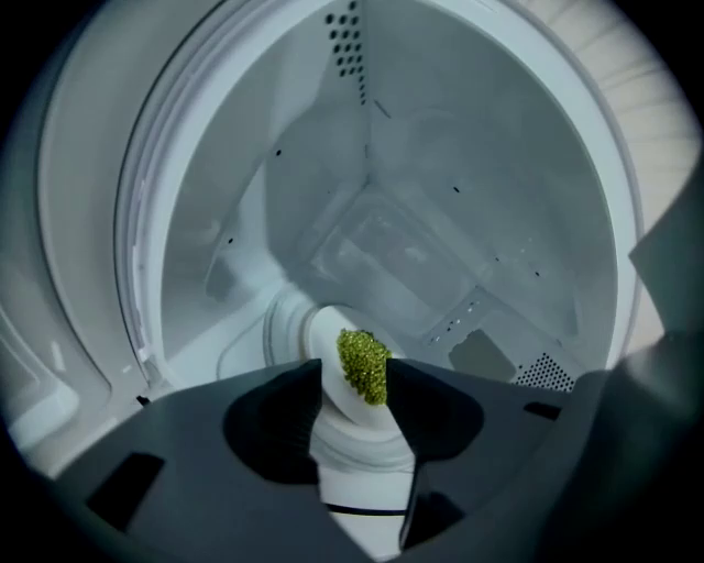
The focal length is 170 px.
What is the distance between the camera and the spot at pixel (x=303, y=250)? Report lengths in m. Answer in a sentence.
Its depth is about 0.206 m.
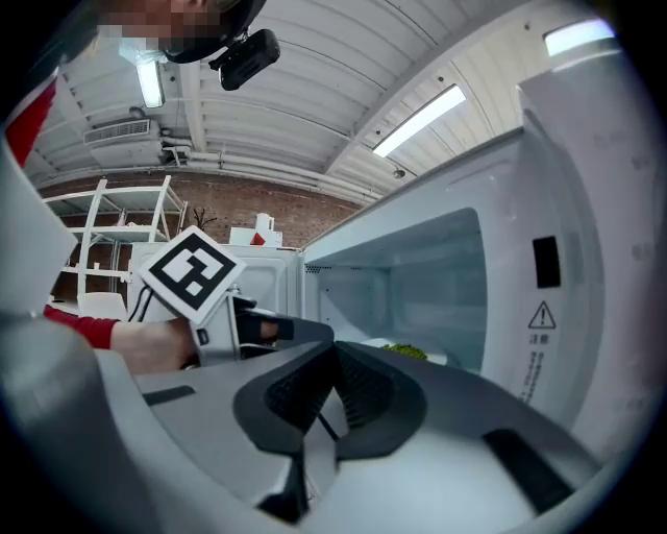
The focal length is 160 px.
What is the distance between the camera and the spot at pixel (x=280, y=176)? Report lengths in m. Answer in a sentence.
Its depth is about 1.995 m.
